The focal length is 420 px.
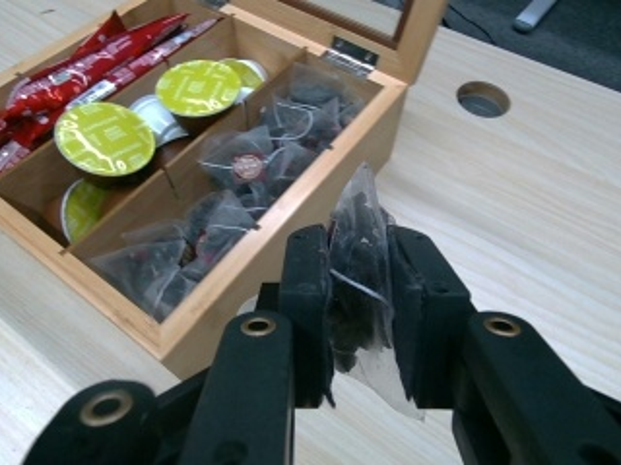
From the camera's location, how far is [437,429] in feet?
0.79

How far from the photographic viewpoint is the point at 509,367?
6.0 cm

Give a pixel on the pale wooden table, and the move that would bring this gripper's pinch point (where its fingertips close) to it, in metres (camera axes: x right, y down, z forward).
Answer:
(587,241), offset (0.196, 0.000, 0.197)

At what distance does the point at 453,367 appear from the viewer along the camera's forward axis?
0.08 meters

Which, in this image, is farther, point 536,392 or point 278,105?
point 278,105

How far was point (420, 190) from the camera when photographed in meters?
0.33

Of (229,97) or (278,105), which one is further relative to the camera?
(278,105)

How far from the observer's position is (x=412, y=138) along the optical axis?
1.190ft

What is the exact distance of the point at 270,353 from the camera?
65mm

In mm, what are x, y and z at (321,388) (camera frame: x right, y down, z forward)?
(2, 30, 81)

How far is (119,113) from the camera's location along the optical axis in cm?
26.4

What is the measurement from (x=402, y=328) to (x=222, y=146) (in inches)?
8.44

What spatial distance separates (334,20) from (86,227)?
0.22 metres

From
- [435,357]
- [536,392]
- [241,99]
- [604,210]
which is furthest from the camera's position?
[604,210]

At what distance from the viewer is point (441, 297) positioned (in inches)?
2.90

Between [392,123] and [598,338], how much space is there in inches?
7.86

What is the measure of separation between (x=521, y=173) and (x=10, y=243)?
395mm

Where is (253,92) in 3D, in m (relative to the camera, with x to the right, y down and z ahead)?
(-0.038, -0.094, 0.282)
